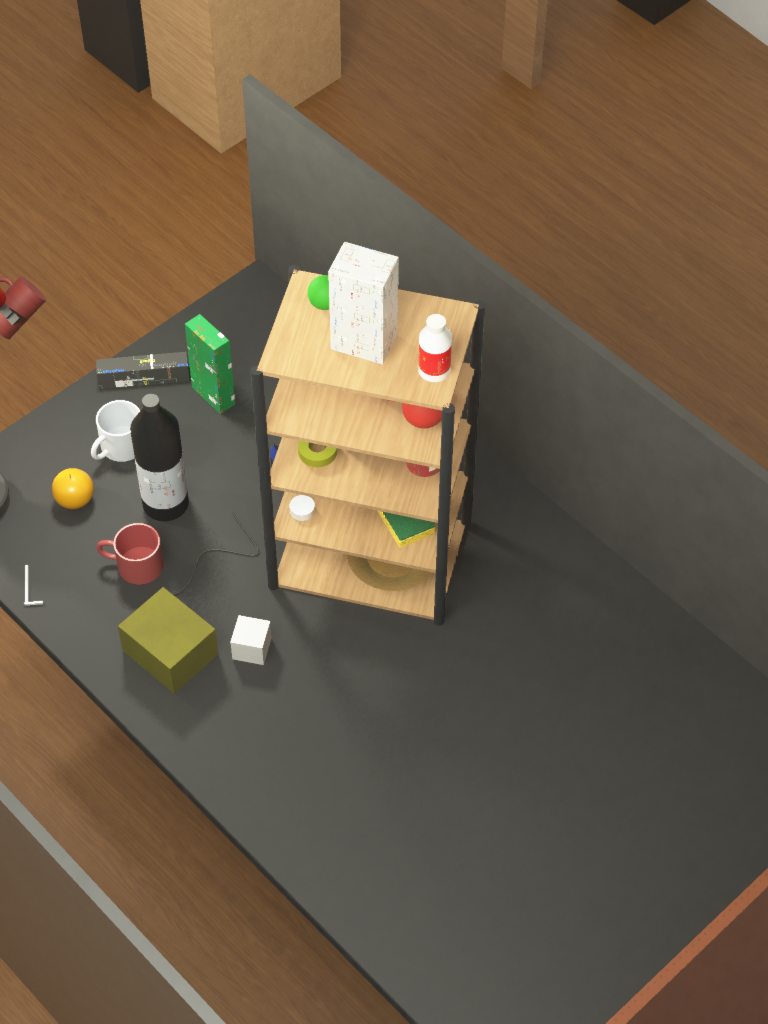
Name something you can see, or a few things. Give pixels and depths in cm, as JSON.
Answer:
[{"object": "ball", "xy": [319, 292], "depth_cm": 324.8}, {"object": "bottle", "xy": [159, 461], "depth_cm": 365.7}]

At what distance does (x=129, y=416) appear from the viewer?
3907 millimetres

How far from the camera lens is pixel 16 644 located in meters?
4.473

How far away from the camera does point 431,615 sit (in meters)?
3.678

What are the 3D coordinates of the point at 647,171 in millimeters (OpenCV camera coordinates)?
(695, -898, 5324)

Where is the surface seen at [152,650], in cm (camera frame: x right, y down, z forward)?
(-40.7, 24.3, 354.4)

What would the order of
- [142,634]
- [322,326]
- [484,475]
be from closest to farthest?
1. [322,326]
2. [142,634]
3. [484,475]

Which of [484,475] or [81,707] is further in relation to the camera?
[81,707]

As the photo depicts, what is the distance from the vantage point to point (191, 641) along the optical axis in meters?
3.555

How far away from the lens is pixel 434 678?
361.2cm

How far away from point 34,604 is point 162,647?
0.300m

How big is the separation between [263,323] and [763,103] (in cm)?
201.3

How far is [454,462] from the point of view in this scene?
3496mm

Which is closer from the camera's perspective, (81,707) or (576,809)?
(576,809)

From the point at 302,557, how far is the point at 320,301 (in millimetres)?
657

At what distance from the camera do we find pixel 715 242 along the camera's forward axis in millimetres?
5177

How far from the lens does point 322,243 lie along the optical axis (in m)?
3.943

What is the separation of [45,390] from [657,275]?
1559 millimetres
